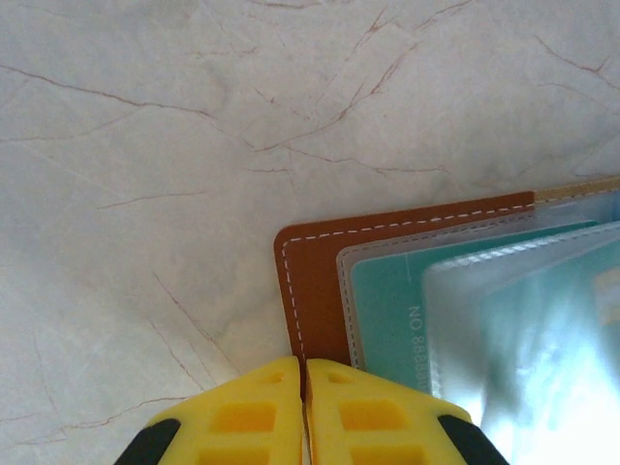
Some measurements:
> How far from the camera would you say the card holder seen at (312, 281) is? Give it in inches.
3.4 in.
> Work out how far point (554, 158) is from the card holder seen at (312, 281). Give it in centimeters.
6.2 cm.
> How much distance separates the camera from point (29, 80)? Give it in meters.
0.077 m.
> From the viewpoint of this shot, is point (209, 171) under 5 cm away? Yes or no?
No.
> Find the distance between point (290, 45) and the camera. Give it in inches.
3.1 in.
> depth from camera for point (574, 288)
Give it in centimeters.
8.6 cm.
